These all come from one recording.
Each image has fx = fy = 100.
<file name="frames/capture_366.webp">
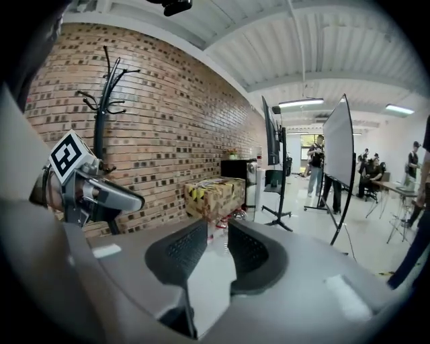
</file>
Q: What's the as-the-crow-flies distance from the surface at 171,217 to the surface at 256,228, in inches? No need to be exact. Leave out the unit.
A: 42
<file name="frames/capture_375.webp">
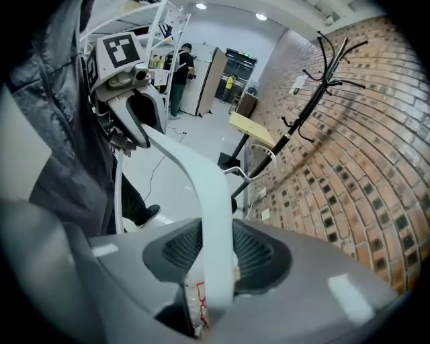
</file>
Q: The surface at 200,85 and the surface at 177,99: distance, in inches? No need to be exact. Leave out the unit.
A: 28
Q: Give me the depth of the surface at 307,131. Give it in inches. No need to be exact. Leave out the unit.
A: 25
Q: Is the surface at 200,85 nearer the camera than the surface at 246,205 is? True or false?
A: False
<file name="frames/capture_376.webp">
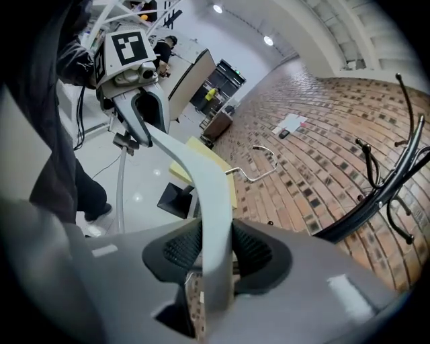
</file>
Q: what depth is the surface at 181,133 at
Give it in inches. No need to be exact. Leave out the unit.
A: 95
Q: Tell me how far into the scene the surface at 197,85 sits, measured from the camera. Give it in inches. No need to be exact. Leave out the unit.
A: 80
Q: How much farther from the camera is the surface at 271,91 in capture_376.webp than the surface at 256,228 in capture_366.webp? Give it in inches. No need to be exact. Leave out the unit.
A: 70
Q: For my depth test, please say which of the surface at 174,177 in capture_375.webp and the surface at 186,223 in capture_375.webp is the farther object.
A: surface at 174,177 in capture_375.webp
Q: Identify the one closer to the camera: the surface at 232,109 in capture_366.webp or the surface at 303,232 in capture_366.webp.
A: surface at 303,232 in capture_366.webp
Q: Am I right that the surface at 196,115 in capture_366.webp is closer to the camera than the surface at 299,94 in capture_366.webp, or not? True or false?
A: True
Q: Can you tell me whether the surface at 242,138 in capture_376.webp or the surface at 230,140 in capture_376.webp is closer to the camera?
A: surface at 242,138 in capture_376.webp
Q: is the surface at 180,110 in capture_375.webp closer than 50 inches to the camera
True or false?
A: False
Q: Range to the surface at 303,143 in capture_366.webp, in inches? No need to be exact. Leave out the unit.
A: 176
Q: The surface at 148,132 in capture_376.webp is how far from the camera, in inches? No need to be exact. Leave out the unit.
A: 6
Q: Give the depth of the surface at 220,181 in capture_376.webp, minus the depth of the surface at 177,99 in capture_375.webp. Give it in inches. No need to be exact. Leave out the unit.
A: -66
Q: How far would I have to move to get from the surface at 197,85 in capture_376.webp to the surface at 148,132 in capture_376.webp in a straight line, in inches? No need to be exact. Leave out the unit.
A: 110
